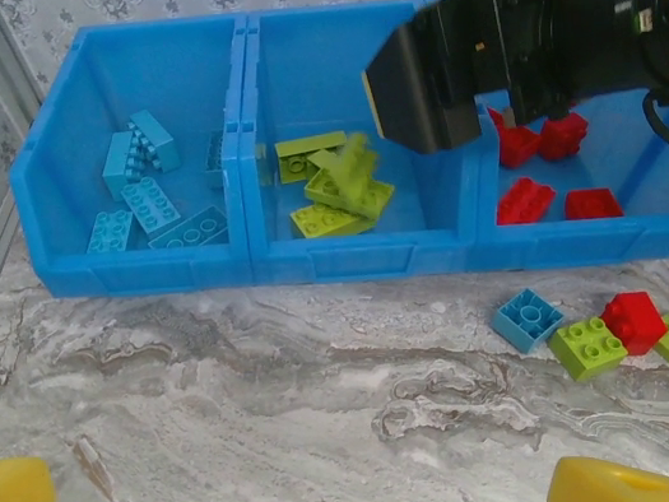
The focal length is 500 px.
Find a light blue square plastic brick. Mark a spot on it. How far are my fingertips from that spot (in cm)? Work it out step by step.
Where the fingertips would meet: pixel (298, 485), depth ≈ 9.3 cm
Light blue square plastic brick: pixel (528, 321), depth ≈ 33.3 cm
Ahead = object depth - fingertip depth = 33.3 - 9.3 = 24.0 cm
Right of the fingertips ≈ 15.7 cm
Down from the fingertips ≈ -1.9 cm
Straight-line distance = √(ahead² + right² + down²) = √(24.0² + 15.7² + (-1.9)²) = 28.7 cm
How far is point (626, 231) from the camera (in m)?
0.332
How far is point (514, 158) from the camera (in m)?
0.439
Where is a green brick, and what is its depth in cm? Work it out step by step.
Location: (586, 348)
Edges: (571, 325), (604, 371)
Size in pixels = √((604 - 571)² + (371 - 325)²) = 57 px
Actual size ≈ 3.4 cm
Distance from the camera = focal length · actual size / size in pixels = 500 · 3.4 / 57 = 29.8 cm
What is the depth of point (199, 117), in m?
0.499
